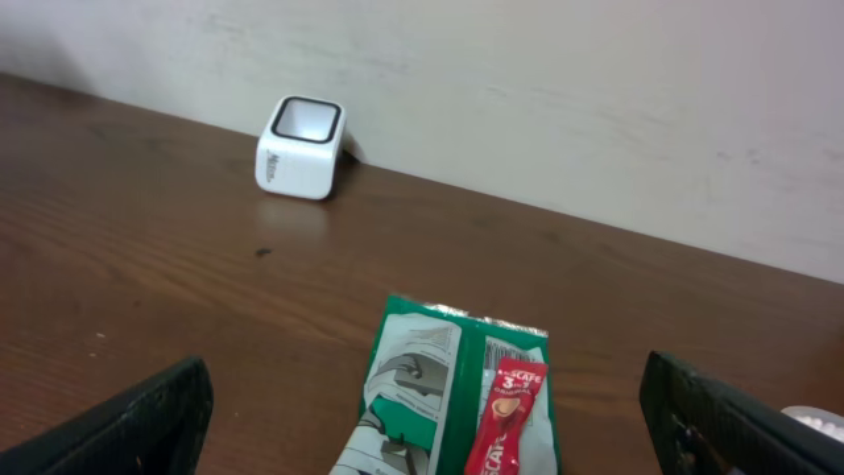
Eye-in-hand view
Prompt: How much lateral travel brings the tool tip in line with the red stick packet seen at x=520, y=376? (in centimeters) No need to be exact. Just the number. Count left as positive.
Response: -7

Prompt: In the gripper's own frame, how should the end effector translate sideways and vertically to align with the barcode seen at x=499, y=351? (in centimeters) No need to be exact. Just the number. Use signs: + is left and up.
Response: (-6, -14)

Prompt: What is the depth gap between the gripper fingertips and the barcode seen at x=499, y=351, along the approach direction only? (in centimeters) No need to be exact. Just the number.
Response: 19

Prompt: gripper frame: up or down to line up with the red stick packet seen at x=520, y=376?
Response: down

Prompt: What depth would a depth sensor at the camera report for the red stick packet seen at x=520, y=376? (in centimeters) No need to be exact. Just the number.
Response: 29

